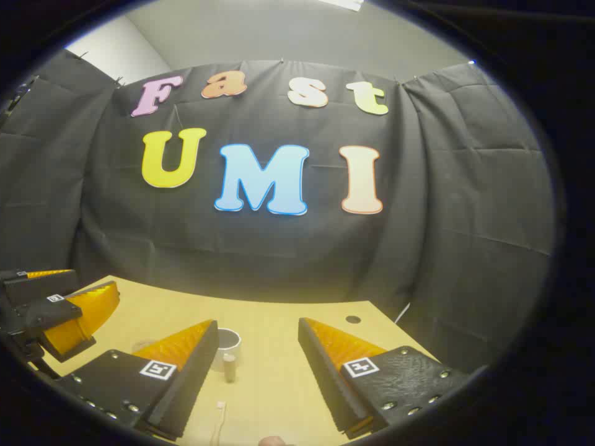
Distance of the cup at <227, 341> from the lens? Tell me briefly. 0.344 meters or so.
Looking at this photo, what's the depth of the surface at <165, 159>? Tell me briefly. Close to 0.685 meters.
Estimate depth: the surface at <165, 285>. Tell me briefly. 0.692 meters from the camera.
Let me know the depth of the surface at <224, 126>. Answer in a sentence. I'd say 0.710 meters.
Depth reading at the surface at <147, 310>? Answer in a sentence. It's about 0.427 meters away.
